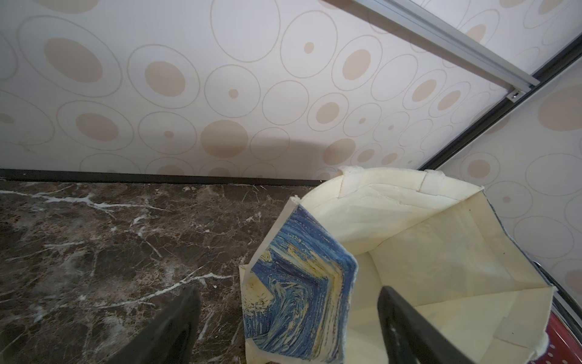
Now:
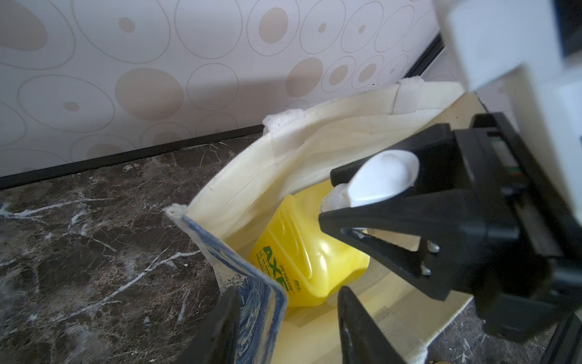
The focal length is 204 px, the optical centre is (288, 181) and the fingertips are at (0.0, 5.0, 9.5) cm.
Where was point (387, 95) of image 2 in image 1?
[418, 176]
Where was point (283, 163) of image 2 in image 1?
[340, 200]
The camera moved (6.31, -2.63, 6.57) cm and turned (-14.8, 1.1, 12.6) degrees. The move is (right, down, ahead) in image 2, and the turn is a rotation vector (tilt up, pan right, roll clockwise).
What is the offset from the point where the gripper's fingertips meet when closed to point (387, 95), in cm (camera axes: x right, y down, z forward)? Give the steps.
Same point in image 1: (418, 176)
Lens distortion: small
With the camera's turn undone = (418, 176) rotated by (14.8, -1.1, -12.6) degrees = (410, 93)
Shift in x = 410 - 387 = 23 px
Pixels from centre = 410 - 288 = 122 px
Depth = (focal length * move right - pixels from centre * move ahead) / shift = (204 * 6.31 - 122 * 6.57) / 23 = (1287.24 - 801.54) / 23 = 485.7 / 23 = 21.1 cm
Right of the camera: about 10.3 cm
Down from the camera: about -8.4 cm
From the fingertips = (right, down, depth) - fingertips = (10.3, -8.4, 21.1) - (0.0, 5.0, 9.5) = (10.3, -13.4, 11.6) cm
Is that point where the fingertips would close? no
